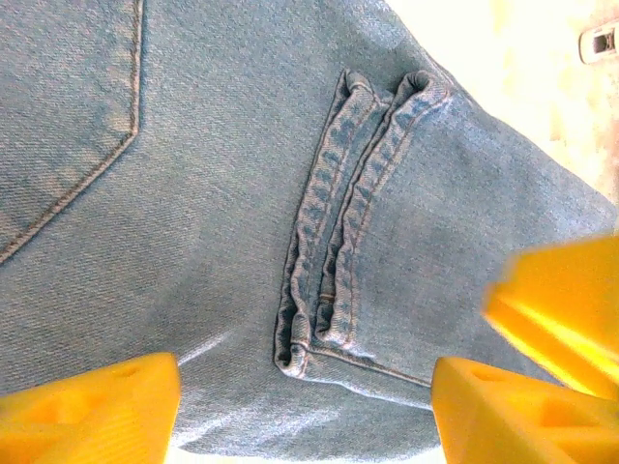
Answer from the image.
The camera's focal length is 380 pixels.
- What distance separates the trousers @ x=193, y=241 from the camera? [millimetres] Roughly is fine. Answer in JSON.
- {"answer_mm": 163}
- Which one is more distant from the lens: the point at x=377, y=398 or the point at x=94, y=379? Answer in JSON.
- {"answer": "point at x=377, y=398"}
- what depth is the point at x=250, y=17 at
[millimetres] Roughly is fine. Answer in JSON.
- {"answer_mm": 175}
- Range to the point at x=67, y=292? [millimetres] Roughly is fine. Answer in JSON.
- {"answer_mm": 137}
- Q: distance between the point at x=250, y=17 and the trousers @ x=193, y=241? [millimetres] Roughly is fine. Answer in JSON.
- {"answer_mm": 107}
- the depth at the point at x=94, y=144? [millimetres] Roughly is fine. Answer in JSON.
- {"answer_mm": 142}
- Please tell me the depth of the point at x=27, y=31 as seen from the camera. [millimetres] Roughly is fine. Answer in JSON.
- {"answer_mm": 130}
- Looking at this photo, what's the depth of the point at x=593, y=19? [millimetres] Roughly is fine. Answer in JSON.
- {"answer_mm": 371}
